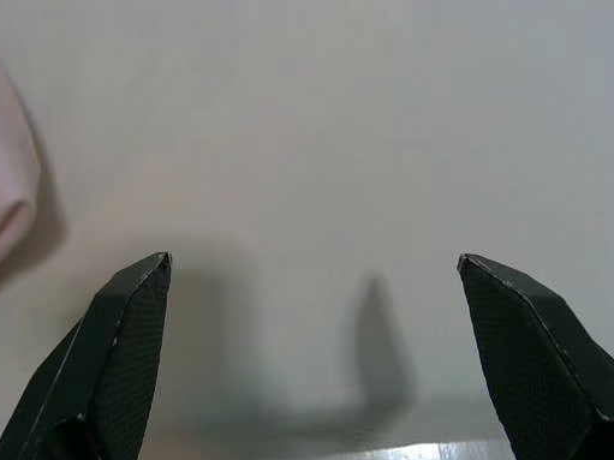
Tell me the distance from the viewpoint to the spot at (532,447). No need to be exact. Answer in a sentence. -> It's about 83 mm away.
How far into the scene is the spot at (494,287), counting from the camera? No need to be exact. Tell me briefly. -> About 96 mm.
Need the closer of the spot at (131,418) and the spot at (486,269) to the camera. Answer in a sentence. -> It's the spot at (131,418).
Which lies at the greater depth: the spot at (240,387) or the spot at (609,378)? Answer in a sentence. -> The spot at (240,387) is further.
Can you estimate how far the spot at (494,287) is from the spot at (486,269)? No need to be exact. Tell me briefly. -> Roughly 5 mm.
What's the distance to the spot at (535,368) from the camera position? No need to be exact. Answer in a sentence. -> It's roughly 81 mm from the lens.
